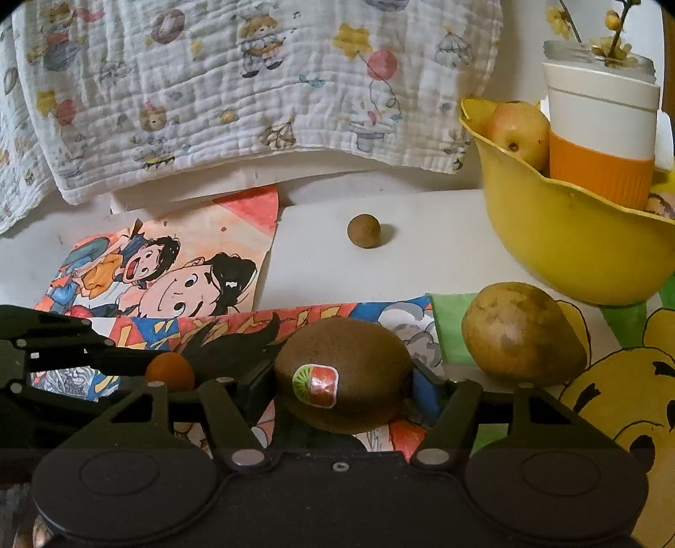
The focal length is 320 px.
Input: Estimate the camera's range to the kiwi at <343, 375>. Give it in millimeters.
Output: It's about 118 millimeters away.
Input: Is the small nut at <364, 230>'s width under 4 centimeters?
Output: Yes.
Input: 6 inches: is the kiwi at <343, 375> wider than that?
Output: No.
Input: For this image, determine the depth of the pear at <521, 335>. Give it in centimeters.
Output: Around 12.5 centimeters.
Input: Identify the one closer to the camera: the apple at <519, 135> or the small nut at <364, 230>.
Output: The apple.
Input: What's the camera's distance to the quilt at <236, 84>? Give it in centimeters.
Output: 21.7 centimeters, roughly.
